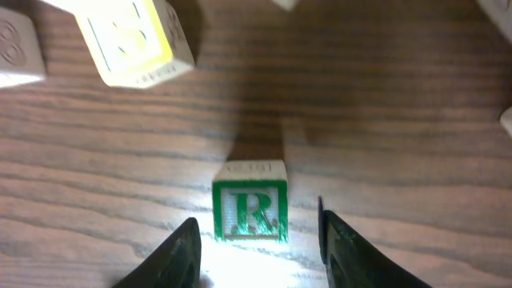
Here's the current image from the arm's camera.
How far must the end effector move forward until its tips are level with the block seen at (250, 186)? Roughly is fine.
Answer:
2cm
